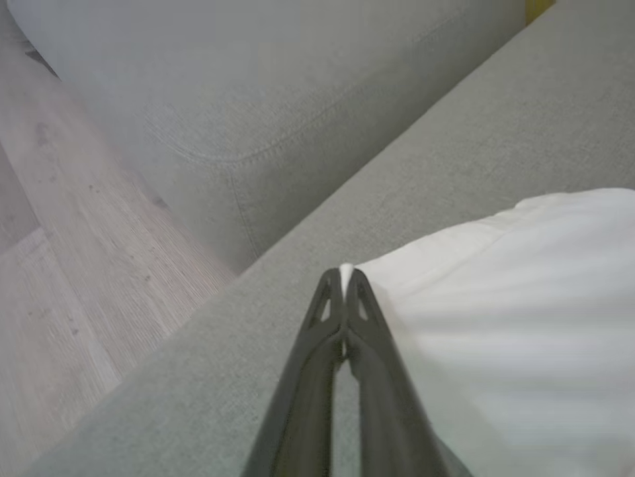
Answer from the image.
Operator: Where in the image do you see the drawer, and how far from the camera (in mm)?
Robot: Not in view
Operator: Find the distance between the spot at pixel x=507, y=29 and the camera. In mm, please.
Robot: 421
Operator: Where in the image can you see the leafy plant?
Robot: Not found
